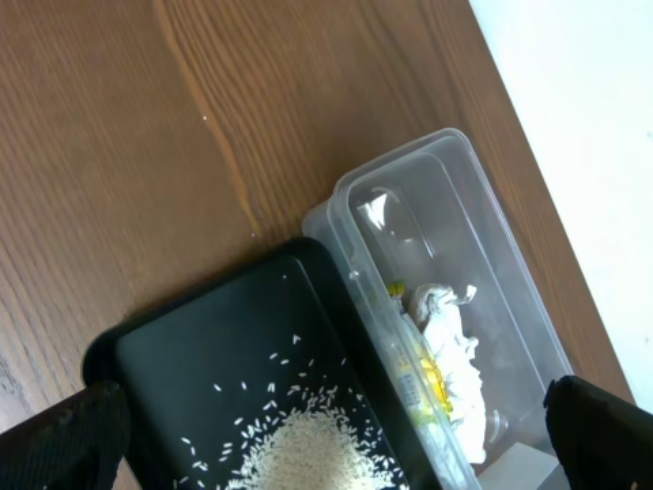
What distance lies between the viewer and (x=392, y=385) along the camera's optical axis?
36.9 centimetres

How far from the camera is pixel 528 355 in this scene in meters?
0.392

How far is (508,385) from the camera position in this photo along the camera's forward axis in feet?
1.425

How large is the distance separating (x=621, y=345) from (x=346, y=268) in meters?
0.410

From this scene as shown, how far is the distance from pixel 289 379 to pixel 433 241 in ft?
0.603

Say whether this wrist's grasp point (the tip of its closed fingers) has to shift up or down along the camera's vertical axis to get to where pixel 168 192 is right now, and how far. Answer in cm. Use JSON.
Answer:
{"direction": "up", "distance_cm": 7.4}

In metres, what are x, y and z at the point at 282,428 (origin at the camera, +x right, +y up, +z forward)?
(-0.035, -0.147, 0.355)

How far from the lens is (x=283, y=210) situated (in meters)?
0.381

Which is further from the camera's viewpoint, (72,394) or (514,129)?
(514,129)

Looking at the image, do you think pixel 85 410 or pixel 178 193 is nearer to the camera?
pixel 85 410

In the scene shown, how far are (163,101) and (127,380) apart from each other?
0.213 meters

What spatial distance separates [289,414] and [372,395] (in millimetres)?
75

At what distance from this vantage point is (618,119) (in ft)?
1.413

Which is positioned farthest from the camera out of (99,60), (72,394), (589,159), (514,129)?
(514,129)

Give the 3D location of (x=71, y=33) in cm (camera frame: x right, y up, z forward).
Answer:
(-18.9, 15.7, 32.9)

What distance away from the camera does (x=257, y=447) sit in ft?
1.133

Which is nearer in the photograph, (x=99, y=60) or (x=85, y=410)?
(x=85, y=410)

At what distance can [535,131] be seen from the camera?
19.97 inches

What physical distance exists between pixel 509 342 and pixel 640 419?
35.9 cm

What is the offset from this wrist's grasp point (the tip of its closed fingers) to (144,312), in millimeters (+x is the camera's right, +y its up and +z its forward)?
(-134, -16, 231)

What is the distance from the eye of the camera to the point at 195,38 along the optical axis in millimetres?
367

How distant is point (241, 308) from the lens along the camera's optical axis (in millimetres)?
354

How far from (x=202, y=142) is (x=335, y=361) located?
21.4cm

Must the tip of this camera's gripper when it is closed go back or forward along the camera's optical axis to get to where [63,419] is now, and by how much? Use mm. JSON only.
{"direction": "back", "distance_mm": 18}

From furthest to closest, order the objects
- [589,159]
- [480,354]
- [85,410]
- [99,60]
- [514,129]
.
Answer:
[514,129] > [589,159] > [480,354] > [99,60] > [85,410]

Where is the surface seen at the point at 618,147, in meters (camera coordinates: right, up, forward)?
(0.298, 0.099, 0.442)

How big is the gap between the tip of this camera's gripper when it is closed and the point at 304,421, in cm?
29.0
